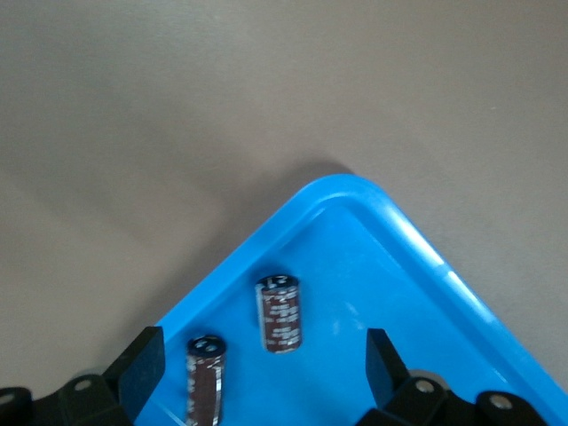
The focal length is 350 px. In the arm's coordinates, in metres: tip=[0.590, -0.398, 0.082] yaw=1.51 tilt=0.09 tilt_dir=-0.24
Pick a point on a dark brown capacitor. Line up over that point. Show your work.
Dark brown capacitor: at (277, 290)
Going straight down, the gripper lands at: (272, 297)
Error right in the image ≈ 0.003 m
Error up in the image ≈ 0.004 m
Image right, in the arm's axes = (cos(yaw), sin(yaw)) = (cos(1.51), sin(1.51)) = (0.061, 0.998)
Image up, in the arm's axes = (-sin(yaw), cos(yaw)) = (-0.998, 0.061)
Move = error right × image right + error up × image up = 0.003 × (0.061, 0.998) + 0.004 × (-0.998, 0.061) = (-0.004, 0.003) m
New position = tip + move = (0.590, -0.398) + (-0.004, 0.003) = (0.586, -0.395) m
Distance to move = √((-0.004)² + 0.003²) = 0.005 m
Lined up to begin with (within 0.02 m)? 0.005 < 0.02, so yes
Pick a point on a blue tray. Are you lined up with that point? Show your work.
Blue tray: at (366, 266)
Going straight down, the gripper lands at: (272, 297)
Error right in the image ≈ 0.065 m
Error up in the image ≈ 0.011 m
Image right, in the arm's axes = (cos(yaw), sin(yaw)) = (cos(1.51), sin(1.51)) = (0.061, 0.998)
Image up, in the arm's axes = (-sin(yaw), cos(yaw)) = (-0.998, 0.061)
Move = error right × image right + error up × image up = 0.065 × (0.061, 0.998) + 0.011 × (-0.998, 0.061) = (-0.007, 0.066) m
New position = tip + move = (0.590, -0.398) + (-0.007, 0.066) = (0.583, -0.332) m
Distance to move = √((-0.007)² + 0.066²) = 0.066 m
Lined up (within 0.02 m)? 0.066 ≥ 0.02, so no
